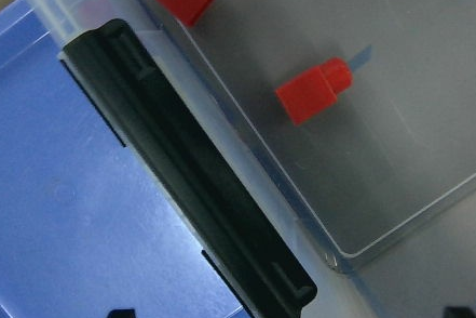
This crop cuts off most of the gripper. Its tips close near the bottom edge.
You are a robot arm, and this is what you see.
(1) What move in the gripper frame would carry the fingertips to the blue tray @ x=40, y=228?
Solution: left 19.4 cm / down 5.1 cm / forward 26.1 cm
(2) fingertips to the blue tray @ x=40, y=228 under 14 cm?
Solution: no
